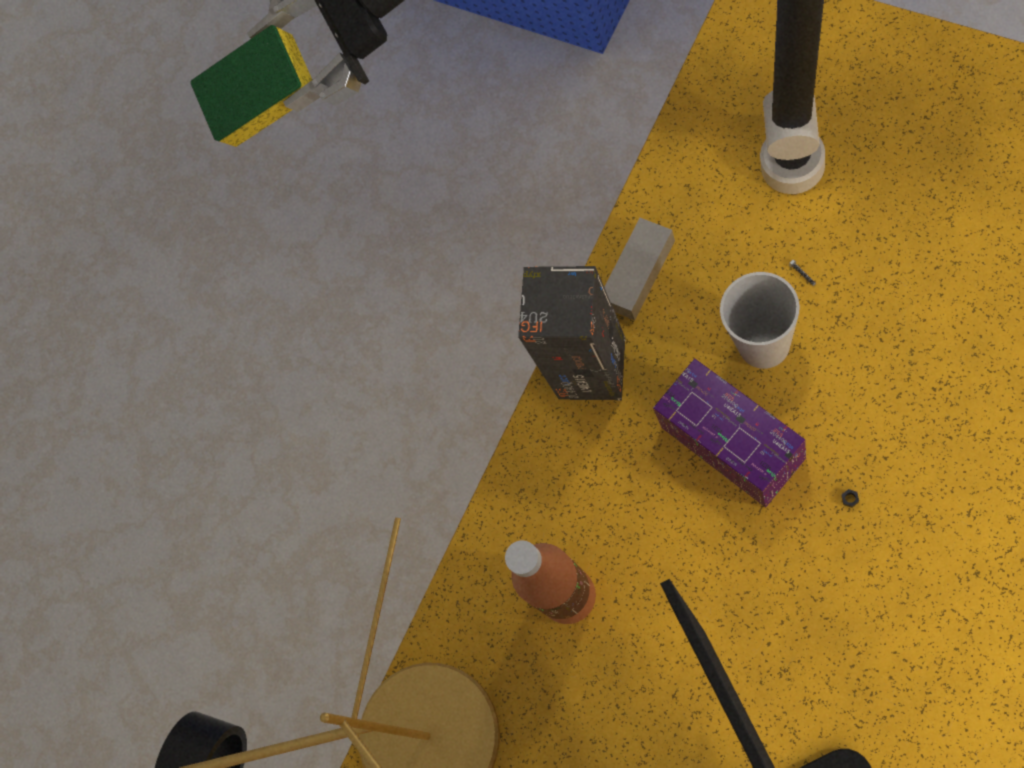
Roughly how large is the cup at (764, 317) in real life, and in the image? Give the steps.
Physical size: about 9.3 cm
Opposite edges: (742, 277), (785, 355)
Size in pixels = sqrt((785 - 742)^2 + (355 - 277)^2) = 89 px
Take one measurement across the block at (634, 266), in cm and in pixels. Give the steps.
Physical size: about 4.5 cm
Opposite edges: (619, 259), (656, 277)
Size in pixels = sqrt((656 - 619)^2 + (277 - 259)^2) = 41 px
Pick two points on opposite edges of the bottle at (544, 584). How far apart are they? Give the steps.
Physical size: about 5.8 cm
Opposite edges: (527, 602), (570, 558)
Size in pixels = sqrt((570 - 527)^2 + (602 - 558)^2) = 62 px
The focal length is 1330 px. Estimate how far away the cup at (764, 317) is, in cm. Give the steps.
Depth = focal length * physical size / size in pixels = 1330 * 9.3 / 89 = 139.0 cm
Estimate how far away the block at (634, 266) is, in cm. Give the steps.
Depth = focal length * physical size / size in pixels = 1330 * 4.5 / 41 = 146.0 cm
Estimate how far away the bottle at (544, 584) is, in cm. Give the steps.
Depth = focal length * physical size / size in pixels = 1330 * 5.8 / 62 = 124.4 cm
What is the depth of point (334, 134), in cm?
248.1
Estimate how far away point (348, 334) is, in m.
2.35
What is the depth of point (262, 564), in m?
2.26
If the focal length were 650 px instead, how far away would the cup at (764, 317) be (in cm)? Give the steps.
Depth = focal length * physical size / size in pixels = 650 * 9.3 / 89 = 67.9 cm
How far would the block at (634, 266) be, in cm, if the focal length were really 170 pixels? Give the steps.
Depth = focal length * physical size / size in pixels = 170 * 4.5 / 41 = 18.7 cm
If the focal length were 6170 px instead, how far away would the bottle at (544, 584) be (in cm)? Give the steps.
Depth = focal length * physical size / size in pixels = 6170 * 5.8 / 62 = 577.2 cm
